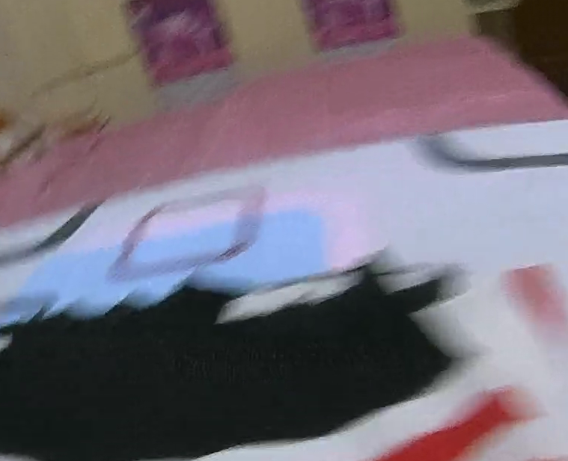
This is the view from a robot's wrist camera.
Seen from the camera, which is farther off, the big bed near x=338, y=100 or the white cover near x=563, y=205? big bed
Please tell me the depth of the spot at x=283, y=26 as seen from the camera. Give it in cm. 242
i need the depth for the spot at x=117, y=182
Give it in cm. 151
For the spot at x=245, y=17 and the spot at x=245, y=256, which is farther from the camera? spot at x=245, y=17
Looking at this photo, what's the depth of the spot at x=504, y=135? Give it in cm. 49
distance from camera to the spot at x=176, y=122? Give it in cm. 184
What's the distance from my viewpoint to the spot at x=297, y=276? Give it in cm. 34
